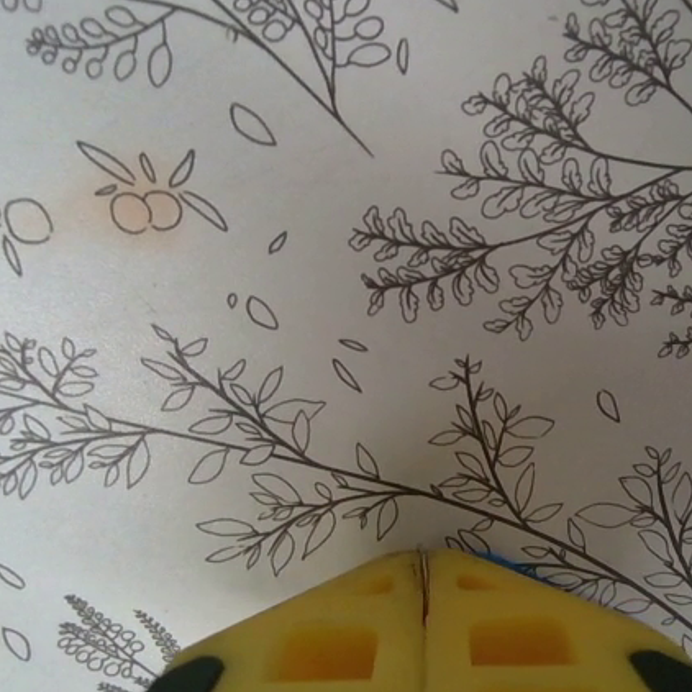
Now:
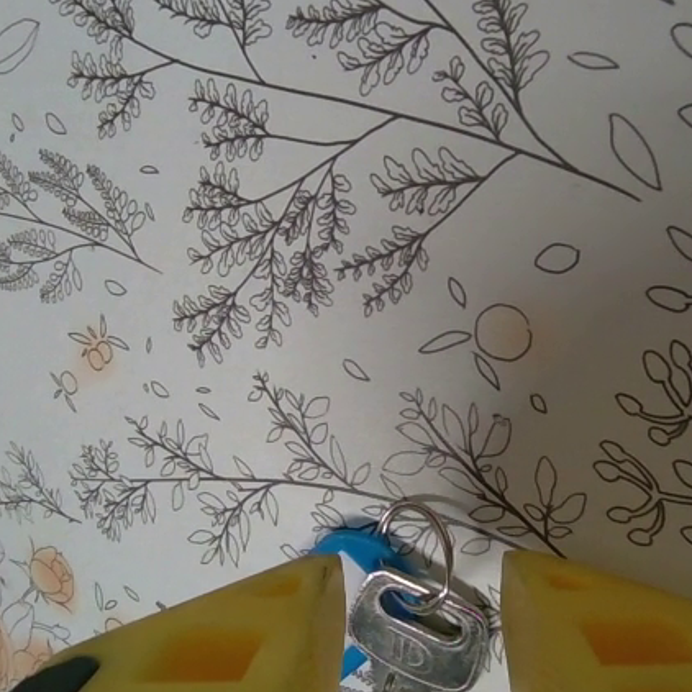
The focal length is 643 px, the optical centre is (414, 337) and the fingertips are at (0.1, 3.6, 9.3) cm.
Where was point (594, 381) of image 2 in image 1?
out of view
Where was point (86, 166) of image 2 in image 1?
out of view
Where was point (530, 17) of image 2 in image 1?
out of view
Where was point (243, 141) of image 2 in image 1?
[628, 69]
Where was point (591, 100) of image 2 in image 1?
out of view
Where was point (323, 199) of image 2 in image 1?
[690, 207]
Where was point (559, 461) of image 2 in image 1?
out of view
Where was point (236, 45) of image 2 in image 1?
out of view
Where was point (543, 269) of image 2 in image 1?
out of view
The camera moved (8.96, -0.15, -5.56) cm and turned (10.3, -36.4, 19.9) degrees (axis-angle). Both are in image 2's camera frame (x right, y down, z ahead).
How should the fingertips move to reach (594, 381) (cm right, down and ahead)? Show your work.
Same point in image 1: out of view, so can't triangulate
Depth ≈ 9.2 cm
Right of the camera = (x - centre x) × depth / focal length = (594 - 414) × 9.2 / 643 = 2.6 cm
Down from the camera = (y - centre y) × depth / focal length = (381 - 337) × 9.2 / 643 = 0.6 cm
From the fingertips = (right, down, depth) - fingertips = (2.6, 0.6, 9.2) - (0.1, 3.6, 9.3) = (2.5, -3.0, -0.1) cm
Between the fingers? no
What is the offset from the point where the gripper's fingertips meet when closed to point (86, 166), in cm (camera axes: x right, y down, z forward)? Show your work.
Same point in image 1: out of view, so can't triangulate
Depth ≈ 13.3 cm
Right of the camera = (x - centre x) × depth / focal length = (86 - 414) × 13.3 / 643 = -6.8 cm
Down from the camera = (y - centre y) × depth / focal length = (166 - 337) × 13.3 / 643 = -3.5 cm
From the fingertips = (right, down, depth) - fingertips = (-6.8, -3.5, 13.3) - (0.1, 3.6, 9.3) = (-6.9, -7.1, 4.0) cm
Between the fingers? no
